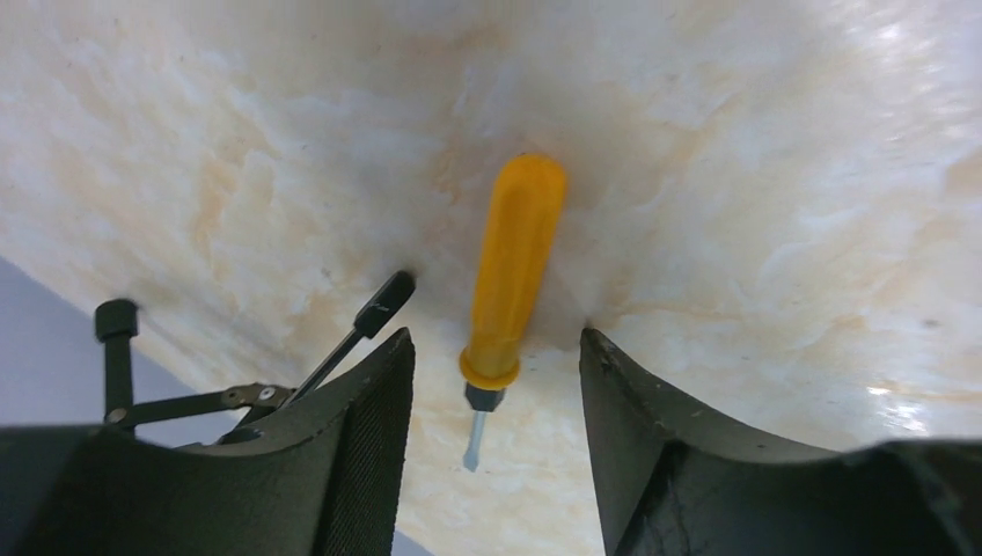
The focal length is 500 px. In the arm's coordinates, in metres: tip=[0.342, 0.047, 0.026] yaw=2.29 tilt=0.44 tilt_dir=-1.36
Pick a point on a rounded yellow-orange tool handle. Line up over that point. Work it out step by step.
Rounded yellow-orange tool handle: at (529, 185)
Going straight down, the gripper lands at: (499, 342)
Offset right in the image ≈ 0.007 m
Offset up in the image ≈ 0.054 m
Image right, in the arm's axes = (cos(yaw), sin(yaw)) = (cos(2.29), sin(2.29)) = (-0.659, 0.752)
Image up, in the arm's axes = (-sin(yaw), cos(yaw)) = (-0.752, -0.659)
Move = offset right × image right + offset up × image up = 0.007 × (-0.659, 0.752) + 0.054 × (-0.752, -0.659) = (-0.045, -0.030) m
New position = tip + move = (0.342, 0.047) + (-0.045, -0.030) = (0.297, 0.017) m
Length of the move = √((-0.045)² + (-0.030)²) = 0.054 m
Lined up before the move (within 0.02 m)? 0.054 ≥ 0.02, so no
